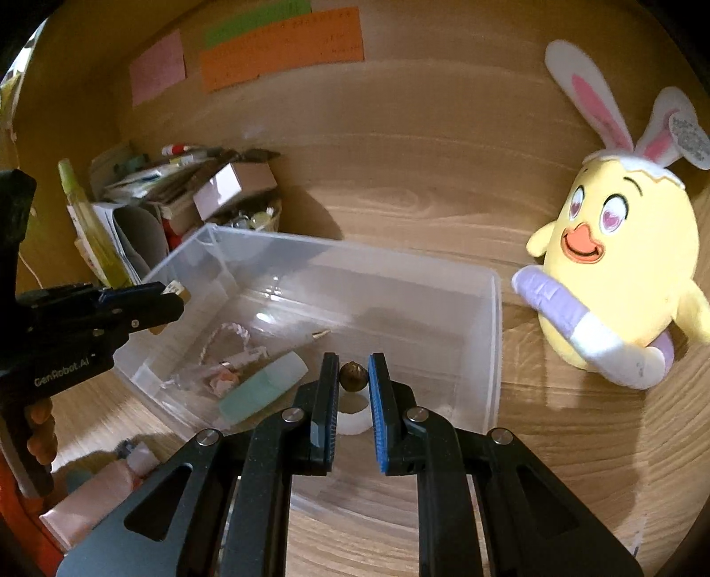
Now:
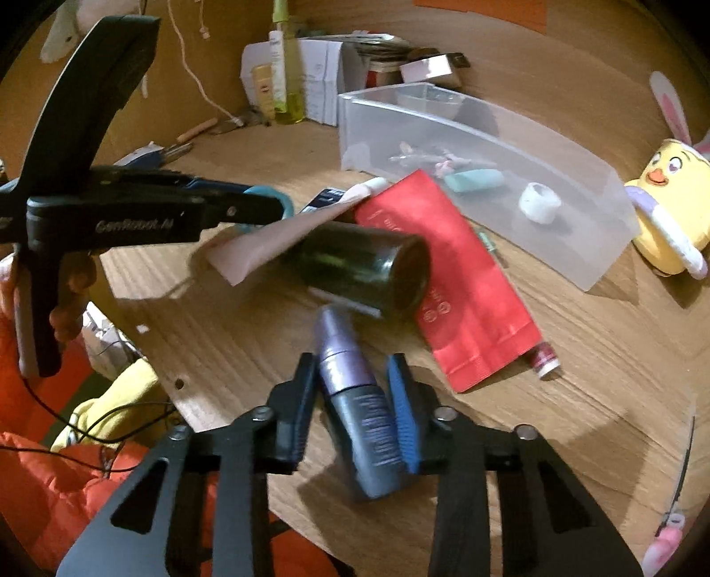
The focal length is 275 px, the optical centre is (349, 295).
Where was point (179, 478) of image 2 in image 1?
on the gripper
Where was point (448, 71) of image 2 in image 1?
[238, 187]
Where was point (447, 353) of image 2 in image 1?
out of view
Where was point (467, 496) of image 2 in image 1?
on the gripper
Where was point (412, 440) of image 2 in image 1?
on the gripper
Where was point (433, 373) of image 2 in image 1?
out of view
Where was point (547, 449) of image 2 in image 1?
on the gripper
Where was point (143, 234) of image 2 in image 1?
on the gripper
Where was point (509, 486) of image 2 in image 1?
on the gripper
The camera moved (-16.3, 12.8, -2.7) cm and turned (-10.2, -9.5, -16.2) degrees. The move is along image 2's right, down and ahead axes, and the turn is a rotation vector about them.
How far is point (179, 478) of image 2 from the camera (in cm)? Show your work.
Same point in image 1: it moves with the camera, so can't triangulate
Depth by eye: about 4.7 cm
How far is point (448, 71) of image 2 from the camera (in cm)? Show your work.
Same point in image 1: (238, 187)
Lens distortion: too large to triangulate
Depth by eye: about 25.7 cm
